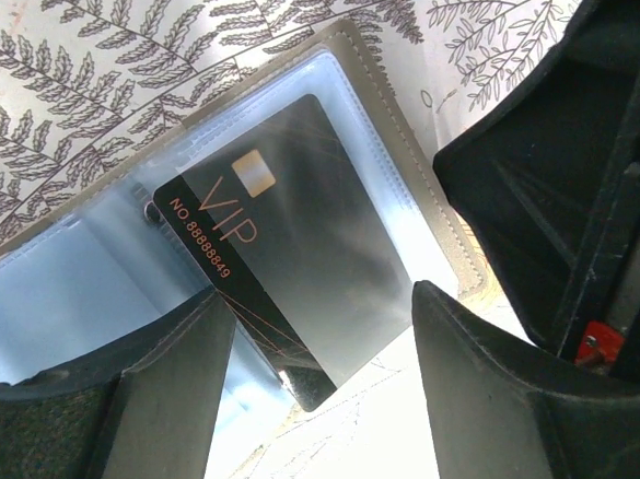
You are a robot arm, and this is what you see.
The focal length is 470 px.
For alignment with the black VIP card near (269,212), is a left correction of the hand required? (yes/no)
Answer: yes
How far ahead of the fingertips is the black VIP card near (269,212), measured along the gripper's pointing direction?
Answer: ~0.7 cm
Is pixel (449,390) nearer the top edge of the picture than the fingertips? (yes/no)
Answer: no
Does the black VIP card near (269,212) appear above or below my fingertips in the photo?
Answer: above
